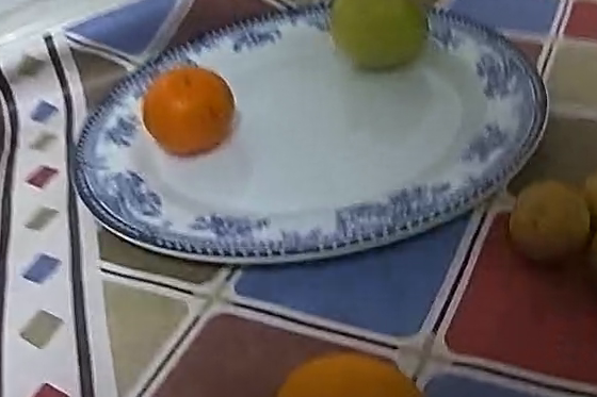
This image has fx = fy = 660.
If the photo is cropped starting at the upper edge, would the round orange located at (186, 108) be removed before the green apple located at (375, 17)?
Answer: No.
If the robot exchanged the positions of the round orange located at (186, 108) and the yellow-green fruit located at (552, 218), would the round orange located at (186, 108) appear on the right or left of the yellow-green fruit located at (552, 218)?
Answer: Right.
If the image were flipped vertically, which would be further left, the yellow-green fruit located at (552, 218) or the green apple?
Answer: The green apple.
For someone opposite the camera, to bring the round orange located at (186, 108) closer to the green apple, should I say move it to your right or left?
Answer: Left.
